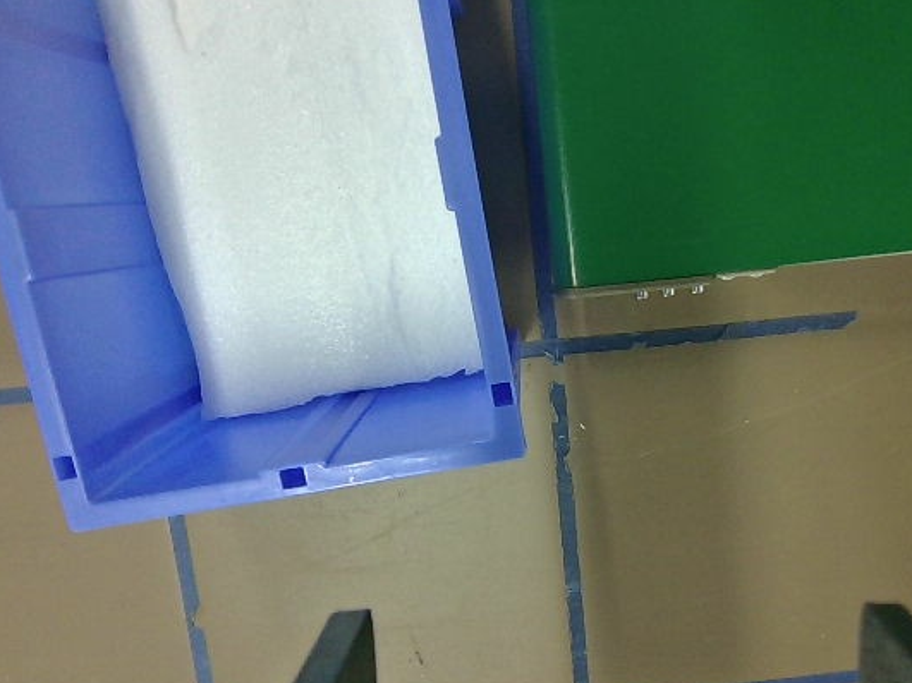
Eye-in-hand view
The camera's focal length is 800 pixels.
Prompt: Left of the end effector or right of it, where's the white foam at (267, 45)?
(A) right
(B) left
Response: (B) left

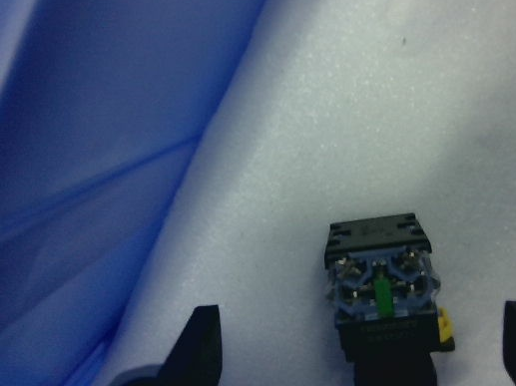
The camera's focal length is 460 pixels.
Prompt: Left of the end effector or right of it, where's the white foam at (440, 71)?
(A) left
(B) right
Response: (B) right

